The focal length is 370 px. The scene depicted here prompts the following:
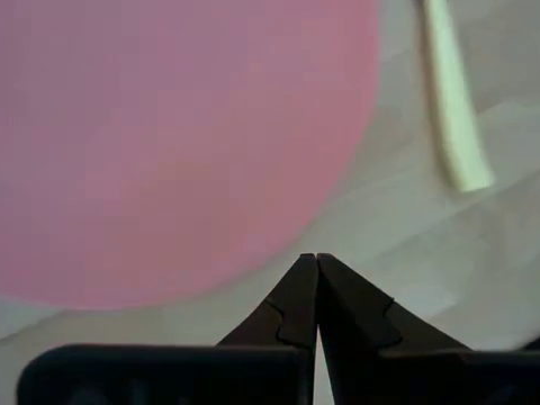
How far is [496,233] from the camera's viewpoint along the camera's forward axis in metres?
0.222

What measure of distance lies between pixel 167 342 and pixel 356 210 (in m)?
0.121

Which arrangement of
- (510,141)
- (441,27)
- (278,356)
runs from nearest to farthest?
(278,356)
(441,27)
(510,141)

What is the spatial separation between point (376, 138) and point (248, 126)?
0.237ft

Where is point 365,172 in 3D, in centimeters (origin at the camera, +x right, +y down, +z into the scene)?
(5.3, -1.6, 20.2)

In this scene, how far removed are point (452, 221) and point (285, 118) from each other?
0.117 meters

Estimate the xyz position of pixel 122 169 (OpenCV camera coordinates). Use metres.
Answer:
(-0.071, -0.016, 0.174)

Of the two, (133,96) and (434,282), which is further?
(434,282)

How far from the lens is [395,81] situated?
20.5 centimetres

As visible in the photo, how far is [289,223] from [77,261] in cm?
10.5

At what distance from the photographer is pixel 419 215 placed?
21.0cm

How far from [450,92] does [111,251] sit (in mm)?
197

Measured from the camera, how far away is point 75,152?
17.0 centimetres

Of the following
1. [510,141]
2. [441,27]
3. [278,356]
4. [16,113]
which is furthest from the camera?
[510,141]

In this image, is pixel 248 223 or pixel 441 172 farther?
pixel 441 172

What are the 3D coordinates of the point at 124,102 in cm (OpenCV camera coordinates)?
(-7.0, -4.8, 17.4)

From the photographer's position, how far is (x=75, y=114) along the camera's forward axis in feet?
0.556

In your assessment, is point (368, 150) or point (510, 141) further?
point (510, 141)

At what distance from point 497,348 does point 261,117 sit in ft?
0.664

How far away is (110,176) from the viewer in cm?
17.3

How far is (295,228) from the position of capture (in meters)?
0.194

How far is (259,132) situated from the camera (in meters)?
0.189

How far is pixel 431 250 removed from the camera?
0.698 feet
